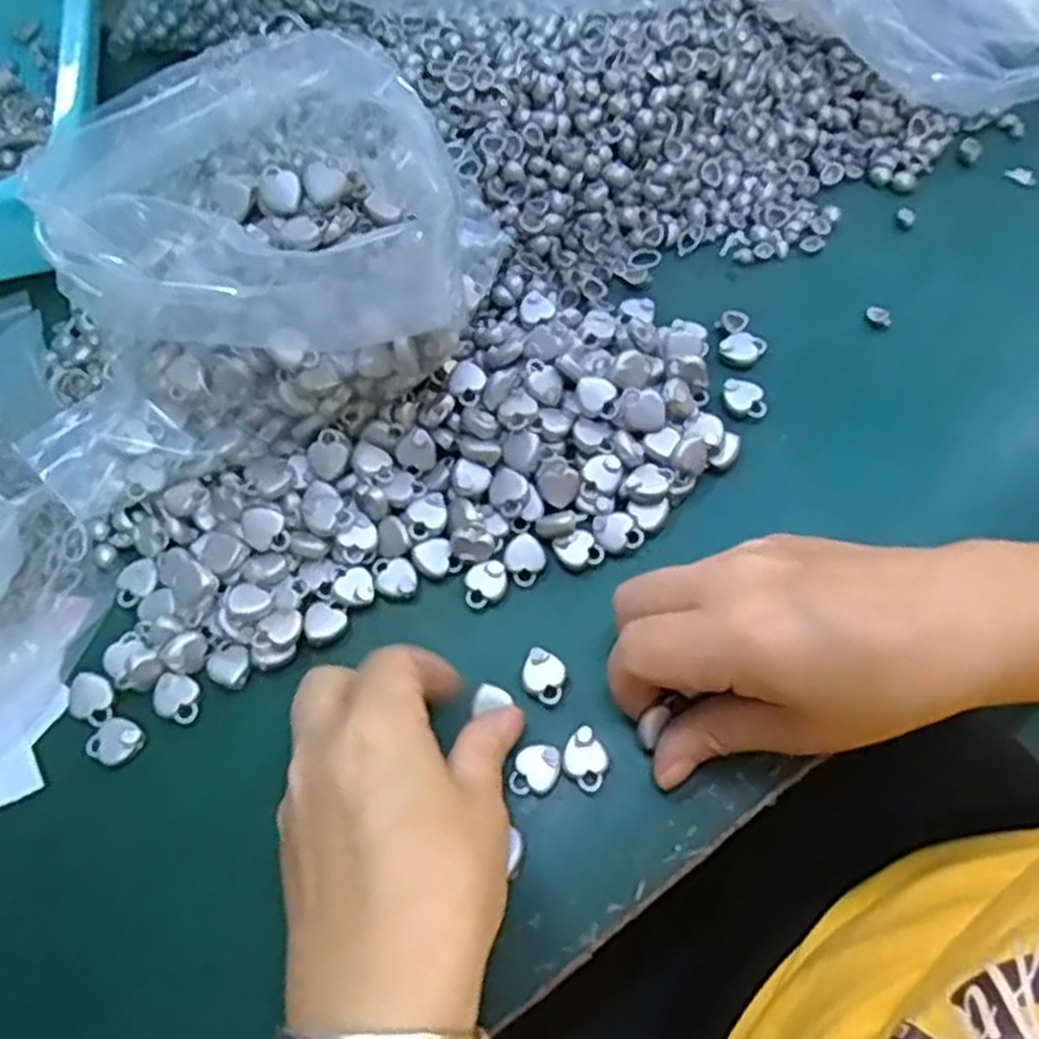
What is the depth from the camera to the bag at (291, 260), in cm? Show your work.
Edges: (61, 291), (431, 114)
Physical size across the line of sight ≈ 16.8 cm
Size in pixels = √((431 - 61)² + (291 - 114)²) = 410 px
Focal length ≈ 840 px
Depth = focal length · physical size / size in pixels = 840 · 16.8 / 410 = 34.4 cm
